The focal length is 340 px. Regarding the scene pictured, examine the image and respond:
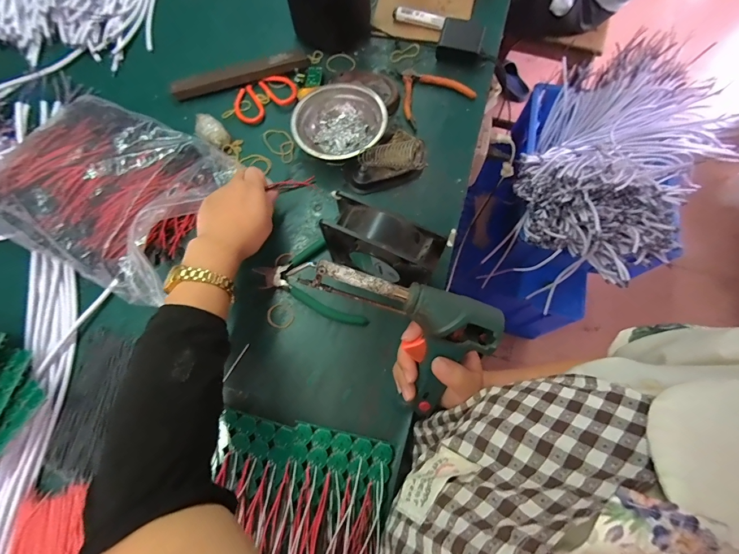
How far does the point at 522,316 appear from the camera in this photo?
3.157ft

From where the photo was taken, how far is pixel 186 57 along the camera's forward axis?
1.869 feet

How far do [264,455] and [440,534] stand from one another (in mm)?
230

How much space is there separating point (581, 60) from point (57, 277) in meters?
1.318

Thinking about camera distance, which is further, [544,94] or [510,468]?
[544,94]

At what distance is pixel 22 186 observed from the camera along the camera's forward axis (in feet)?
1.339

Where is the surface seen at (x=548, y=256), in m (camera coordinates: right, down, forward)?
(0.403, -0.045, 0.768)

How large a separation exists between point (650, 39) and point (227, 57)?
41.51 inches

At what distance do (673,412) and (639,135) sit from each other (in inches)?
39.30

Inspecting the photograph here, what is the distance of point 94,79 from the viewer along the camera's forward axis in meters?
0.549

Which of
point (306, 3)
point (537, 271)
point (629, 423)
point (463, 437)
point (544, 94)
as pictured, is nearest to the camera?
point (629, 423)

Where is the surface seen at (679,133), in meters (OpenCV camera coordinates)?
(0.798, -0.370, 0.876)

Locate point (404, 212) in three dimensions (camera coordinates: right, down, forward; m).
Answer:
(0.048, -0.088, 0.466)

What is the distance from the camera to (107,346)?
1.315 ft

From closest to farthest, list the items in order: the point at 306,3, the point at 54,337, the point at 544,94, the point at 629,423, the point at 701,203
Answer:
the point at 629,423
the point at 54,337
the point at 306,3
the point at 544,94
the point at 701,203

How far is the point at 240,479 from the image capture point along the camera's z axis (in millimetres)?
353

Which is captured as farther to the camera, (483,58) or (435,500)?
(483,58)

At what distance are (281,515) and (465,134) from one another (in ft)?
1.712

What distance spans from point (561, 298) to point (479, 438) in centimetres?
77.2

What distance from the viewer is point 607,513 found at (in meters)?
0.163

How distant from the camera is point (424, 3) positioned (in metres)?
0.593

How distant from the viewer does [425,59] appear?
0.549m

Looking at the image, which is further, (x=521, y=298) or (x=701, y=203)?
(x=701, y=203)
